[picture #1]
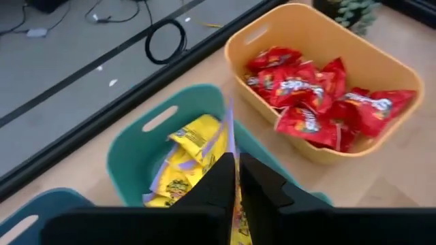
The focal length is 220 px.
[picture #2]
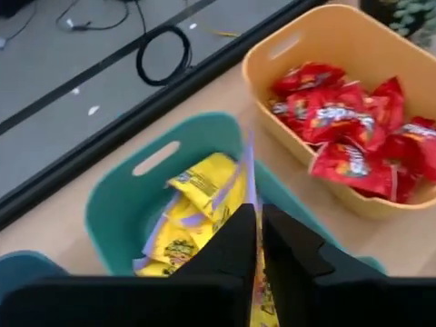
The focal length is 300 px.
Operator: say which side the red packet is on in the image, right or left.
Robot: Right.
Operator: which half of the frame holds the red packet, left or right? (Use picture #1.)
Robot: Right.
